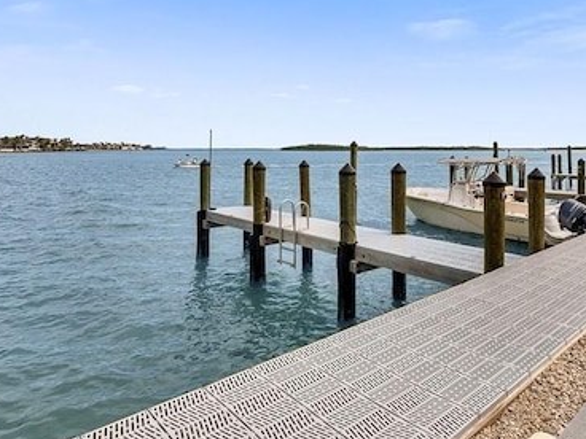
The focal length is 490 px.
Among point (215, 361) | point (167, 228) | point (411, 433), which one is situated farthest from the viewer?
point (167, 228)

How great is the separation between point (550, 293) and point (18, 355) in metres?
8.02

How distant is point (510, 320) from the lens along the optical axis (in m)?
4.68

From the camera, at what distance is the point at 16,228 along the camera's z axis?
2211cm

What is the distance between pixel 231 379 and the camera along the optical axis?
3777 millimetres

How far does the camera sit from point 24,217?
84.5ft

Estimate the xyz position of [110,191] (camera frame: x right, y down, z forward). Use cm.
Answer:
(-1434, -239, 4193)

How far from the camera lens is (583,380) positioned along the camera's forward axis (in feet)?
11.5

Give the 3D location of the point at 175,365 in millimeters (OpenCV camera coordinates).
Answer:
(-1712, 2175, 8020)

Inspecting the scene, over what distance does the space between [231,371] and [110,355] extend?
6.95 ft

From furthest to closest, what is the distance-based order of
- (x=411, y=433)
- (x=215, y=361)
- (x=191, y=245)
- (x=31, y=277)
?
1. (x=191, y=245)
2. (x=31, y=277)
3. (x=215, y=361)
4. (x=411, y=433)

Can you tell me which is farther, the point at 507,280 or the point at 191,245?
the point at 191,245

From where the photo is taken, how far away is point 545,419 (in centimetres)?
310

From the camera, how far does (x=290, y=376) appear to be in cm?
379

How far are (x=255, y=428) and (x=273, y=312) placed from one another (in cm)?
730

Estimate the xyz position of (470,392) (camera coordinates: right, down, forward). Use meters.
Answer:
(1.22, 1.18, 3.36)

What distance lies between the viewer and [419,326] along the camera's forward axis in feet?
15.2

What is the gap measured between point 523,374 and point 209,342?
6192 mm

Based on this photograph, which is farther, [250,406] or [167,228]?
[167,228]

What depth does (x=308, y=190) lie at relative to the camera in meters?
13.9

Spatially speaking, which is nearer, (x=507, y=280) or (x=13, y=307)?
(x=507, y=280)

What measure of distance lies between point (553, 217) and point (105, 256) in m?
13.2

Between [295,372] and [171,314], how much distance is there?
7070mm
